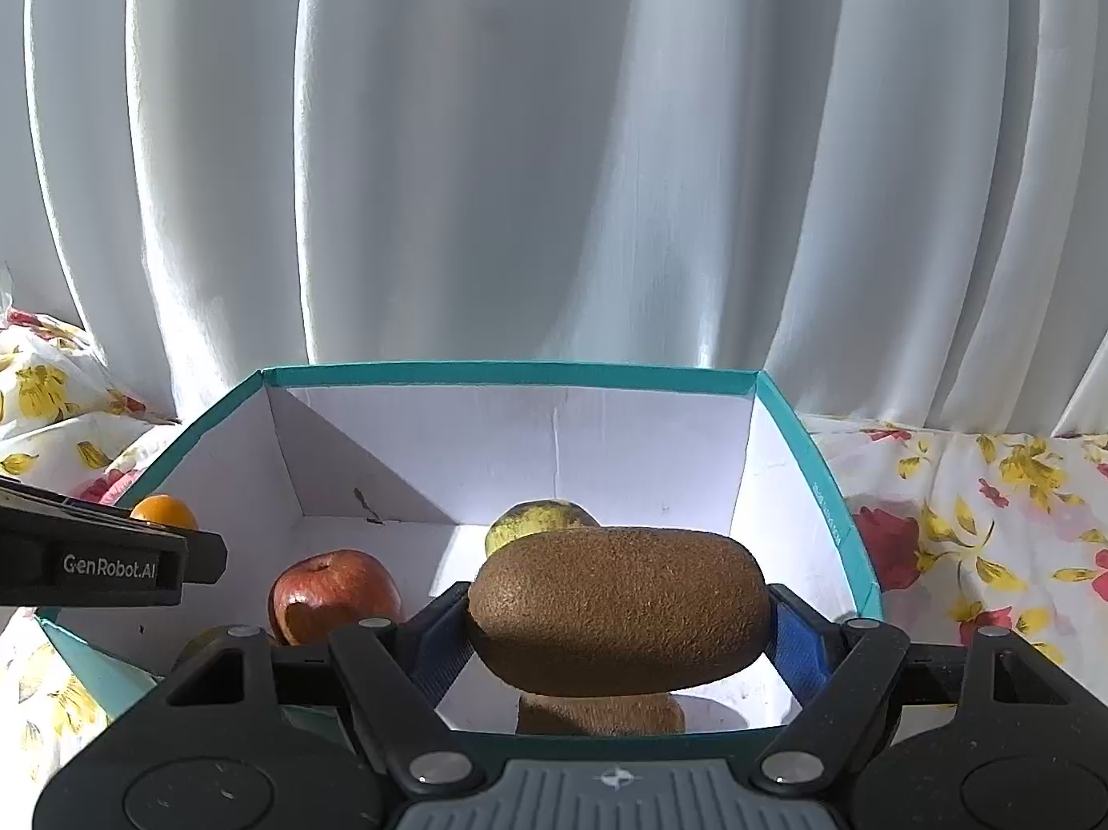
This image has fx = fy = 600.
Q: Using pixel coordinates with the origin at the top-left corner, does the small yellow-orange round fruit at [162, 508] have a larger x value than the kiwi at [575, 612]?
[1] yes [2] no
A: [2] no
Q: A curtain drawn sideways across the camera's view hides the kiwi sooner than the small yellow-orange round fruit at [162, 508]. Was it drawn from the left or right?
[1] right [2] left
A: [1] right
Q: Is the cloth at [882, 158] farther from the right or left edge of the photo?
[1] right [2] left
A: [2] left
